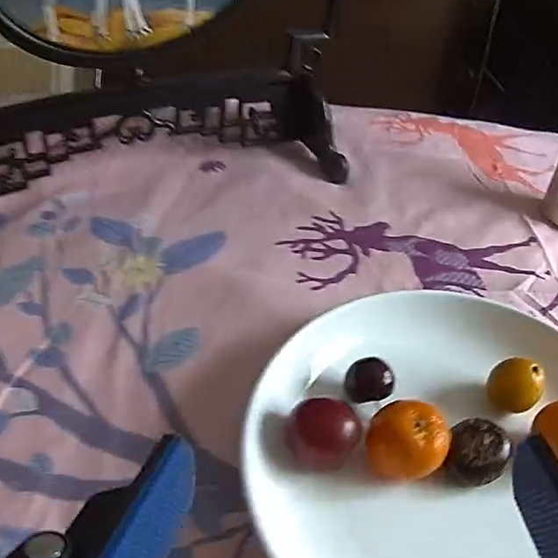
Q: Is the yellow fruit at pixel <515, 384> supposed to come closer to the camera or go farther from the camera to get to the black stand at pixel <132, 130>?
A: Farther.
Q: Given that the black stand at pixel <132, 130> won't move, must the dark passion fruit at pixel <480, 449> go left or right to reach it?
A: Left.
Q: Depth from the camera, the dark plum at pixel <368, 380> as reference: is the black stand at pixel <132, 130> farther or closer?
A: Farther.
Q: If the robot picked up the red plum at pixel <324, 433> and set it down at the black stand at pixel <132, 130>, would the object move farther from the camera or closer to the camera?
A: Farther.
